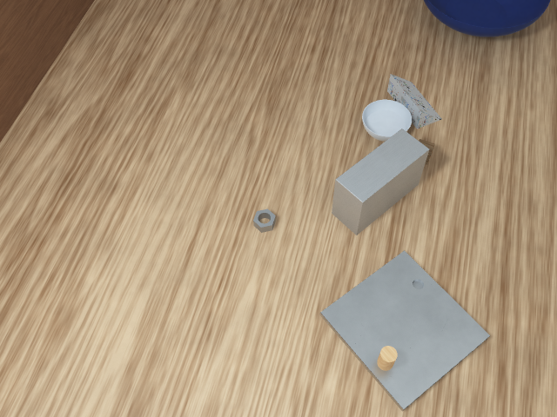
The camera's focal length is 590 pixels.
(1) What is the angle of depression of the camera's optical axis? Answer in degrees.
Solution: Roughly 57°
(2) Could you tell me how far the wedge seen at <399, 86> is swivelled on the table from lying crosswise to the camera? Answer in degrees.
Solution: Roughly 65°
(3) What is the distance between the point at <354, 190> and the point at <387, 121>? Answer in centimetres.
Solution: Roughly 25.1cm
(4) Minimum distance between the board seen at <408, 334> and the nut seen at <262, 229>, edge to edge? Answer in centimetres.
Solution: Roughly 16.0cm
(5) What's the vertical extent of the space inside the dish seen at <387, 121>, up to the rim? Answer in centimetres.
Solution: Roughly 2.0cm
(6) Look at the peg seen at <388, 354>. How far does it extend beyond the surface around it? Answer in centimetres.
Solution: Roughly 3.7cm
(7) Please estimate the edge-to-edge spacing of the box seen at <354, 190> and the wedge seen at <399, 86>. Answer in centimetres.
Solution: Roughly 9.6cm
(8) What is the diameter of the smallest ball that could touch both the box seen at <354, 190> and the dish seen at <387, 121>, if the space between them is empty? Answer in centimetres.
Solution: Roughly 4.3cm
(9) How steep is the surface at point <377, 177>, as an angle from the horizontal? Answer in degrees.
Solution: Roughly 0°
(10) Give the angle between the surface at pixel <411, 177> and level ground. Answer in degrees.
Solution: Roughly 90°
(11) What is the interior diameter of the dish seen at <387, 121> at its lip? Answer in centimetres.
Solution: Roughly 8.6cm
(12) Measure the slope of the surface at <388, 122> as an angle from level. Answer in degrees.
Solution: Roughly 0°
